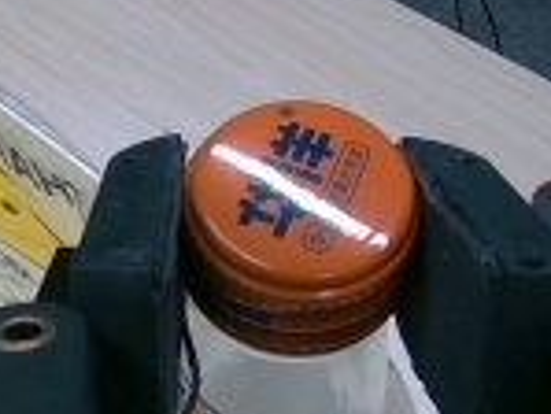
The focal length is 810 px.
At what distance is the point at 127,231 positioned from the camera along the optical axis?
0.079 meters

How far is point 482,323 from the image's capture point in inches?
3.04

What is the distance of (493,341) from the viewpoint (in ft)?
0.252

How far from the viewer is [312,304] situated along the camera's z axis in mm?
84

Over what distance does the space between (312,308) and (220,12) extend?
1.510ft

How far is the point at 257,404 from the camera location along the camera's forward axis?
98mm

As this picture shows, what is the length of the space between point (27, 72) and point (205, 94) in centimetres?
11.0

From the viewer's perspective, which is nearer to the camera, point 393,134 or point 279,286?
point 279,286

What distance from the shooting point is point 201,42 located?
0.506 m

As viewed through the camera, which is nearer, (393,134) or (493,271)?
(493,271)

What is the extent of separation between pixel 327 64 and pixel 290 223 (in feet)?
1.401

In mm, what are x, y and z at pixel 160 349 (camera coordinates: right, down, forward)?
(-11, 13, 76)

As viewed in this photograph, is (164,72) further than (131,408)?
Yes

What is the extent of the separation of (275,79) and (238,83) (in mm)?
23

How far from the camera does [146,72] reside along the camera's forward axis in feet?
1.599

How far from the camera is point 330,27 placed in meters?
0.522

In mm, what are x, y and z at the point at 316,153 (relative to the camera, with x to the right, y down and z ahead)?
(5, -6, 93)
